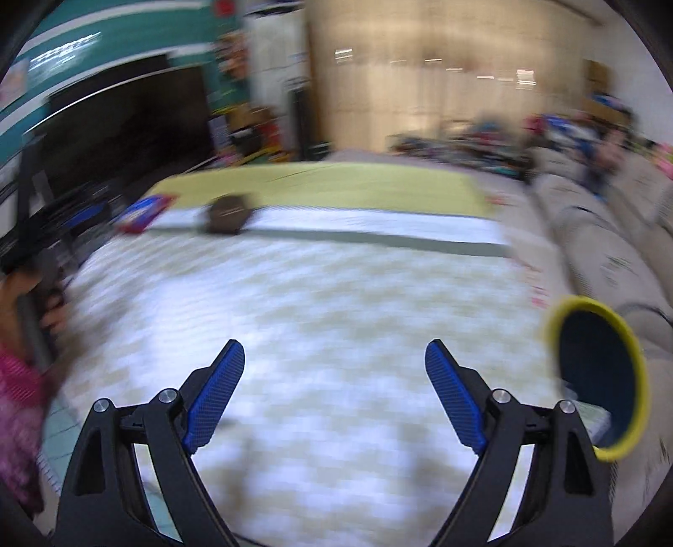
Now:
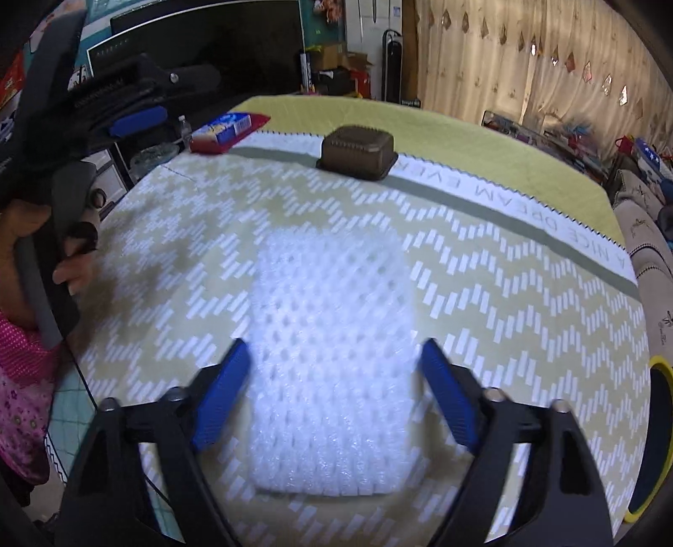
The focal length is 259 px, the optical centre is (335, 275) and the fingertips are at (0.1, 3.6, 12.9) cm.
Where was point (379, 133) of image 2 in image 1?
[237, 199]
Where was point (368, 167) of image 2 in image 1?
[231, 226]
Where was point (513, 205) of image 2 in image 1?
[344, 221]
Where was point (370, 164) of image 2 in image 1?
[232, 224]
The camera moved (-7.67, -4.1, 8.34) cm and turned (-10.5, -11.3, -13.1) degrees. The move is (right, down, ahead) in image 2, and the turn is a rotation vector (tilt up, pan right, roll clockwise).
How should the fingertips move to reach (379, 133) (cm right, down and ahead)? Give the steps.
Same point in image 1: (237, 199)
Lens distortion: too large to triangulate
Estimated depth ≈ 22.6 cm
Right of the camera ≈ 4.4 cm
Down from the camera ≈ -14.0 cm
Offset = (right, down, depth) - fingertips = (4.4, -14.0, 22.6) - (0.1, 3.6, 12.9) = (4.3, -17.6, 9.7) cm
Is that point where the fingertips would close? no
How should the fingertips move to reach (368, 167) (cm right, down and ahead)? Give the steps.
Same point in image 1: (231, 226)
Lens distortion: too large to triangulate
Estimated depth ≈ 21.5 cm
Right of the camera ≈ 2.9 cm
Down from the camera ≈ -9.6 cm
Offset = (right, down, depth) - fingertips = (2.9, -9.6, 21.5) - (0.1, 3.6, 12.9) = (2.8, -13.2, 8.6) cm
Is that point where the fingertips would close? no
